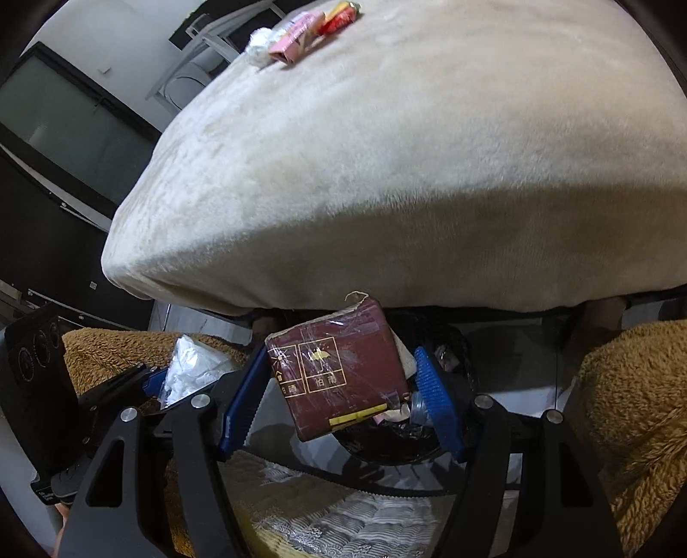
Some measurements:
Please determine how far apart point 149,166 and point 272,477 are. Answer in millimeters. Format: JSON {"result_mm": 605}
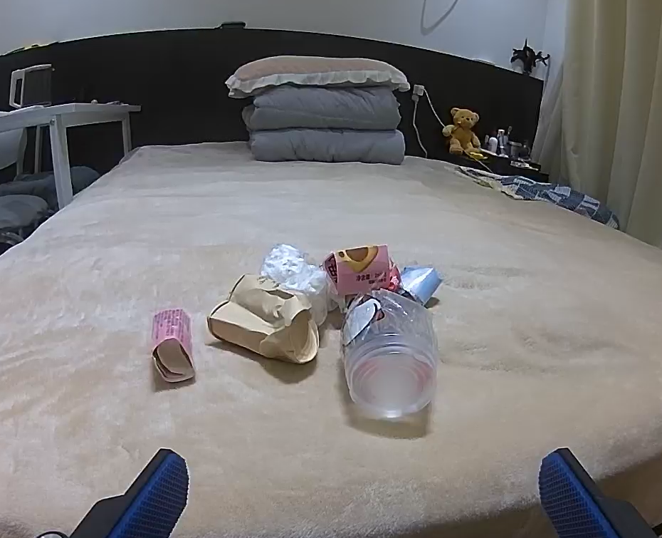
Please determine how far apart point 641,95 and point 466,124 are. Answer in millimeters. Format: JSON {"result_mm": 947}
